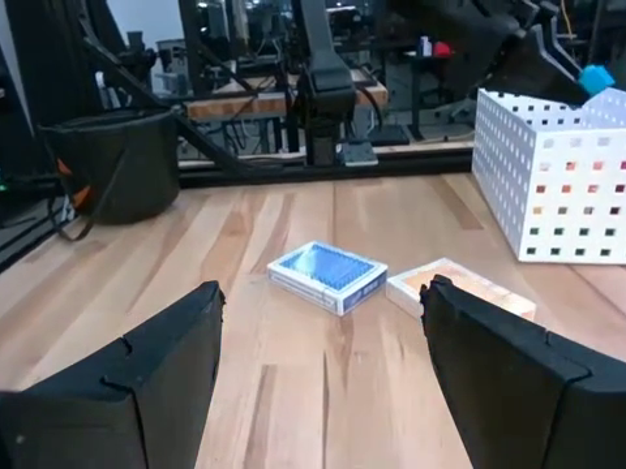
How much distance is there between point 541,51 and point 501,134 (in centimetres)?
11.7

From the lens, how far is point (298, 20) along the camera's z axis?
0.603m

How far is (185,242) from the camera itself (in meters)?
0.494

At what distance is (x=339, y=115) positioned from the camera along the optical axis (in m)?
0.635

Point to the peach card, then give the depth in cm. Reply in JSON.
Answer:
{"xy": [471, 279], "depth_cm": 35.2}

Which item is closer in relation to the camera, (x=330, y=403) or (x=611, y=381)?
(x=611, y=381)

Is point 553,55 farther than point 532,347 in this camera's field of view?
Yes

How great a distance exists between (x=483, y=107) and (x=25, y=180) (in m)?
0.738

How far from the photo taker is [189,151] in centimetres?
68.4

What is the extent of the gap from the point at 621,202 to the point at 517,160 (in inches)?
3.51

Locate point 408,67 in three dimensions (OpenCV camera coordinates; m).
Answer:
(0.839, -1.477, 3.781)

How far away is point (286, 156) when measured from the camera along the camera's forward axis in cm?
74.2

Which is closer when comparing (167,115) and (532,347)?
(532,347)

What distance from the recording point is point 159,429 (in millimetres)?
65

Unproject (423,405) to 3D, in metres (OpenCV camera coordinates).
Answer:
(0.067, 0.104, 0.263)

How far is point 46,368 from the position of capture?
30.9 cm

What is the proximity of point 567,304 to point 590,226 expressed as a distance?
0.266ft

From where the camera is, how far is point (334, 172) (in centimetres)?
66.2

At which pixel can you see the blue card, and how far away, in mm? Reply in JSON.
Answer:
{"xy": [327, 275], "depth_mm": 376}
